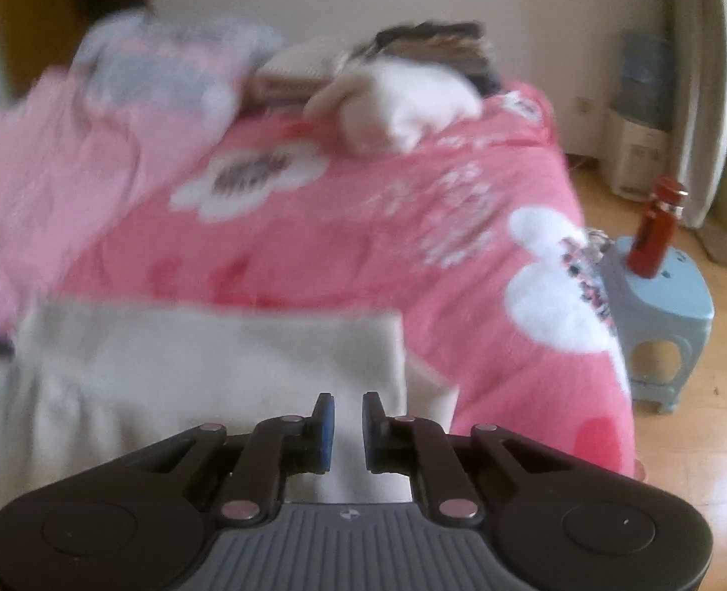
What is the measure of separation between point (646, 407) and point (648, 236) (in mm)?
374

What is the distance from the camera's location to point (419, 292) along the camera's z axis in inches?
11.20

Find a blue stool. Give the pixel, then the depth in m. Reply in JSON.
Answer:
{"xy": [663, 310], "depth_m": 0.515}

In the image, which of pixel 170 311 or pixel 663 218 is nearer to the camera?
pixel 170 311

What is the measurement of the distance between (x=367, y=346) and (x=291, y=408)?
0.055m

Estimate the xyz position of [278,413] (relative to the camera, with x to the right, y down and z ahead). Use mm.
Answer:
(-45, 62, 188)

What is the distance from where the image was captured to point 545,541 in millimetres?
44

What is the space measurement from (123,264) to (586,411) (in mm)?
496

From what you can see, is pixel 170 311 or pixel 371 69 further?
pixel 371 69

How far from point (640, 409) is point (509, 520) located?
2.750ft

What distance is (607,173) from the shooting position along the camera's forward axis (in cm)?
135.8

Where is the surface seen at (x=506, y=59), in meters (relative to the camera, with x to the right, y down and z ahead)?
(0.615, -1.011, 1.281)

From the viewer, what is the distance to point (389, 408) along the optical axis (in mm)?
182

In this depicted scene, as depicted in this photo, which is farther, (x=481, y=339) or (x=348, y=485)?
(x=481, y=339)

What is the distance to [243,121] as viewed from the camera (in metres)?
0.739

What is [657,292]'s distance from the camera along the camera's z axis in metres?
0.544

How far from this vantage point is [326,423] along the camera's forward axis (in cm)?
10.2

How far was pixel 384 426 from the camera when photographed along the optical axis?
97 millimetres
